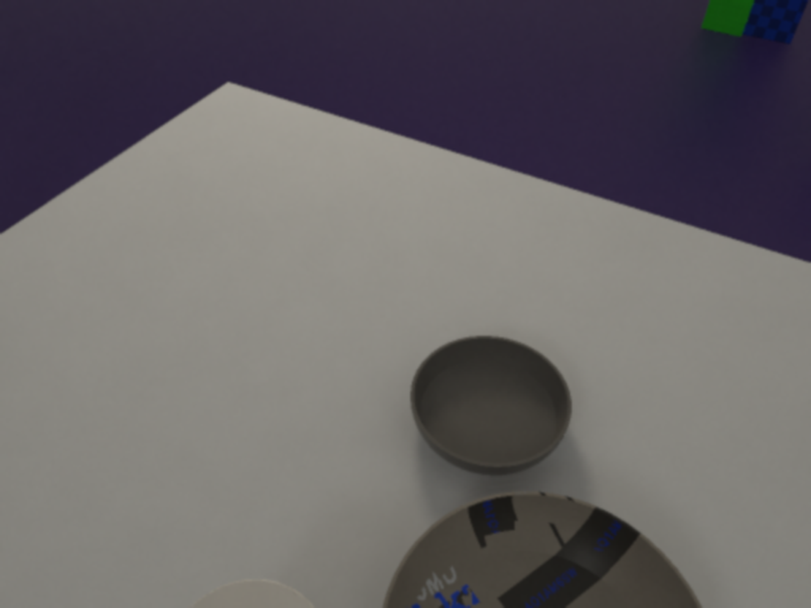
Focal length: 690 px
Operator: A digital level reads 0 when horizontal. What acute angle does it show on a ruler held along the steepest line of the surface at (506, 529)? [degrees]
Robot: approximately 49 deg
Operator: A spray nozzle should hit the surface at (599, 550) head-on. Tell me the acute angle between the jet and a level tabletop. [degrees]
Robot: approximately 41 deg
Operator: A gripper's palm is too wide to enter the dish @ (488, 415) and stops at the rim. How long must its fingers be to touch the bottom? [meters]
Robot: approximately 0.010 metres
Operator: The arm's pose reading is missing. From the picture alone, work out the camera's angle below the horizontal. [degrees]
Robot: approximately 46 deg
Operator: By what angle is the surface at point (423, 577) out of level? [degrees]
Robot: approximately 51 deg
